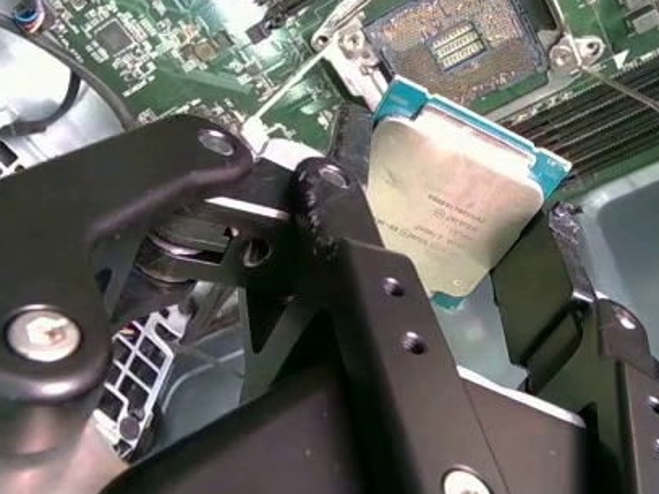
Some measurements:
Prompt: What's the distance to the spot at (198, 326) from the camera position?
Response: 36.8 centimetres

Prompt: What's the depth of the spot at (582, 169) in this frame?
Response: 27.7 centimetres

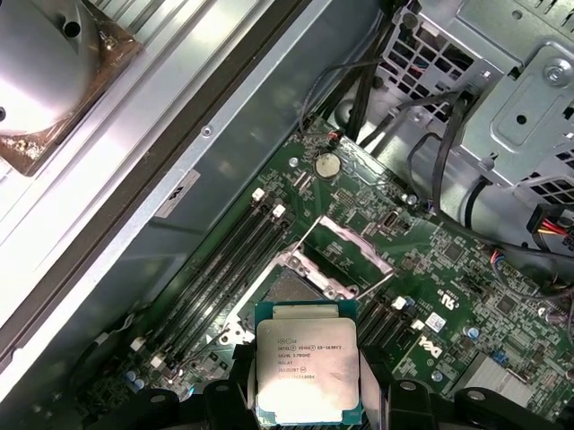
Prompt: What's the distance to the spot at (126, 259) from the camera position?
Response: 18.8 centimetres

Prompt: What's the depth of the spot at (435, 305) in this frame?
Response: 28.2 centimetres

